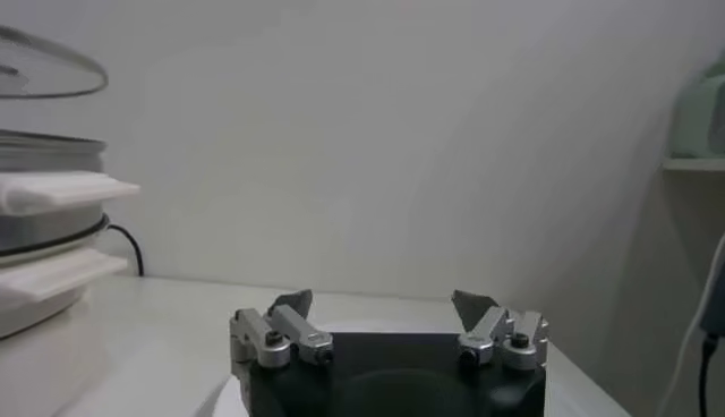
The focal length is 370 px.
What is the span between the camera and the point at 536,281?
0.641 metres

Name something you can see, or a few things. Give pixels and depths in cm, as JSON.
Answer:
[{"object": "steamer", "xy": [45, 233], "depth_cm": 26.1}, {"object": "lid", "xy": [51, 67], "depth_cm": 56.3}]

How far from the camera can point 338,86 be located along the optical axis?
0.577 metres

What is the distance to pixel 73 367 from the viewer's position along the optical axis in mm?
304

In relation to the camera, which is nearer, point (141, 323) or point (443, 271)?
point (141, 323)

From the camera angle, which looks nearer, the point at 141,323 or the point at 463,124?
the point at 141,323

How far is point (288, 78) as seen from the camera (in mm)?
573

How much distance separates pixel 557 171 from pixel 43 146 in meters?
0.648

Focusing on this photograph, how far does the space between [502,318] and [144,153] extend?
0.601m

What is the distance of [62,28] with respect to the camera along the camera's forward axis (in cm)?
55.5

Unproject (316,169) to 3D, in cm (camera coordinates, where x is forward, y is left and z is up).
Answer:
(59.6, 8.1, 6.5)

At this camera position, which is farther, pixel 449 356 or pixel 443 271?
pixel 443 271

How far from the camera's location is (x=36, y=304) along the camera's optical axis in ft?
0.870

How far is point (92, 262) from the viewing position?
0.283m

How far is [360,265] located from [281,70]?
335 millimetres

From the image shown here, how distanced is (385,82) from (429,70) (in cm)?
7.1

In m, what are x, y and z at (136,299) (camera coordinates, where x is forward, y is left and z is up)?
(0.527, 0.330, -0.128)

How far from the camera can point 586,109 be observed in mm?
597
